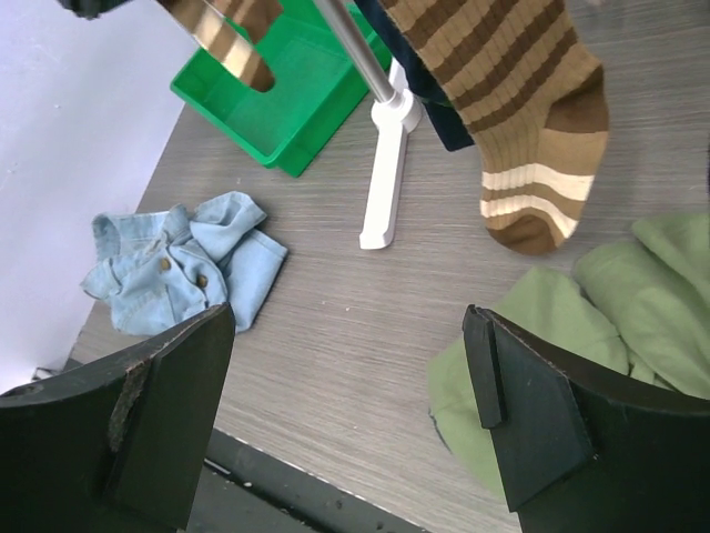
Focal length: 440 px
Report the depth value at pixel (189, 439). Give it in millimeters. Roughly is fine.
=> 112 mm
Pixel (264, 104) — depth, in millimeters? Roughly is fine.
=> 700 mm
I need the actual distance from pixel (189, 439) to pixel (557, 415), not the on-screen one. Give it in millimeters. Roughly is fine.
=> 88 mm
